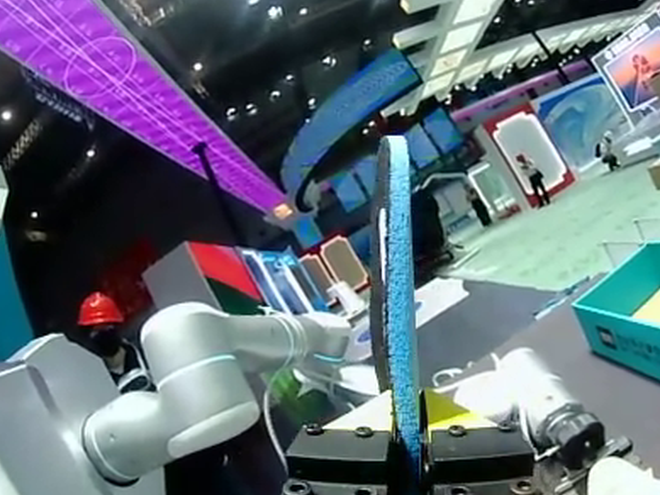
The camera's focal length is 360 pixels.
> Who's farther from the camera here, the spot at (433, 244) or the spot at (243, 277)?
spot at (433, 244)
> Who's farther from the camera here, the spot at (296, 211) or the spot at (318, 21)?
spot at (296, 211)
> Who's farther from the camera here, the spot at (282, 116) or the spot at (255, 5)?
spot at (282, 116)
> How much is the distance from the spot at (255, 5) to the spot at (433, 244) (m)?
6.27
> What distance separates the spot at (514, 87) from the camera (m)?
7.57
